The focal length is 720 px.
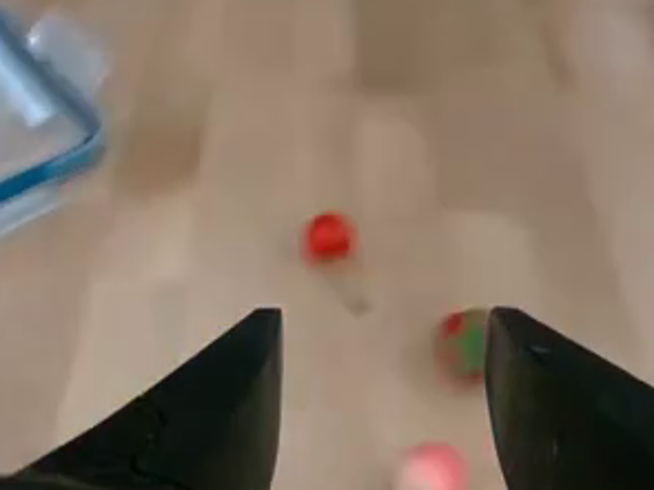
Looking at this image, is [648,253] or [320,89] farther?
[320,89]

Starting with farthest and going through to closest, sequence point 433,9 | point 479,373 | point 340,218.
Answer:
point 433,9 > point 340,218 > point 479,373

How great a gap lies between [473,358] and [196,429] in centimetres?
27.7

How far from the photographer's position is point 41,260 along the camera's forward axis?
1.190 feet

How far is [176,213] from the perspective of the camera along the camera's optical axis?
392 mm

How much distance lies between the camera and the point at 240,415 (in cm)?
7.6

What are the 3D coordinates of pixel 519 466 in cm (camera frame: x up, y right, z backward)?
(-2.8, 2.4, -9.1)

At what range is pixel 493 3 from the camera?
56.1 cm

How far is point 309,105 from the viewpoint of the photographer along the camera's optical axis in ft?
1.509

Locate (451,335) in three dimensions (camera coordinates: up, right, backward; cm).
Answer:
(-4.2, 5.8, -33.9)

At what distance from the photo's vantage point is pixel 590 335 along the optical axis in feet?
1.227

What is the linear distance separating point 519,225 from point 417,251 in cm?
6.6

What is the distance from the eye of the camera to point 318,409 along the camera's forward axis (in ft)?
1.087

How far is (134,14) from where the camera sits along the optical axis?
0.498 meters

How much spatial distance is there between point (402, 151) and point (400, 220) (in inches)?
2.23

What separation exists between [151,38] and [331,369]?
27.3 cm

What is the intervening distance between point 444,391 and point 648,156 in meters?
0.233

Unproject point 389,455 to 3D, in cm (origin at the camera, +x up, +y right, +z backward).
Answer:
(-9.3, 2.7, -32.2)

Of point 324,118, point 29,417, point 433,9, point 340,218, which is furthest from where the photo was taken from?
point 433,9

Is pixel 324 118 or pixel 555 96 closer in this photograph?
pixel 324 118

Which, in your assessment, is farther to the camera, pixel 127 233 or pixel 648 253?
pixel 648 253

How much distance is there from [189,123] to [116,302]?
13.5cm

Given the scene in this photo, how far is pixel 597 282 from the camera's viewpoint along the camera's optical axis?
15.61 inches
